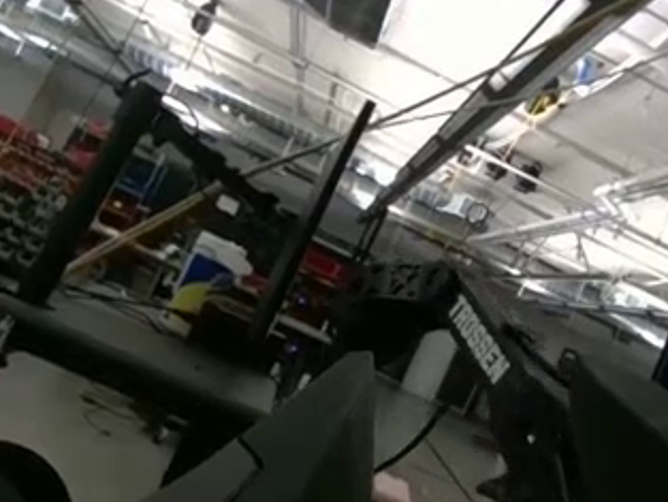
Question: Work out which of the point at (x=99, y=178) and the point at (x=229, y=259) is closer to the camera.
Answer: point at (x=99, y=178)

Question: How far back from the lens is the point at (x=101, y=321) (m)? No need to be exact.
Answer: 1.1

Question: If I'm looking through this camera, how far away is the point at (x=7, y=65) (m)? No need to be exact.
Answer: 4.6

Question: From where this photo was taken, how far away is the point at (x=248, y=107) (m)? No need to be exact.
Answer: 4.7

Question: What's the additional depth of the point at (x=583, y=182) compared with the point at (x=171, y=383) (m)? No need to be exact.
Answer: 3.3

